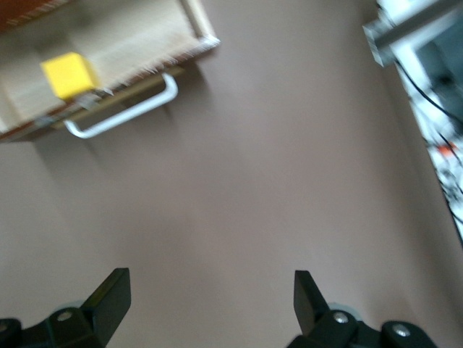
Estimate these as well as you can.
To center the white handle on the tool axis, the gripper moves 82 mm left and 151 mm up.
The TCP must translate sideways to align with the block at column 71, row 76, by 199 mm left.
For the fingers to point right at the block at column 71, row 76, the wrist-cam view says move up.
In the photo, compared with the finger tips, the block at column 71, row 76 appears higher.
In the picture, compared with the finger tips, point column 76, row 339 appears lower.
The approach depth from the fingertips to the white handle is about 276 mm.
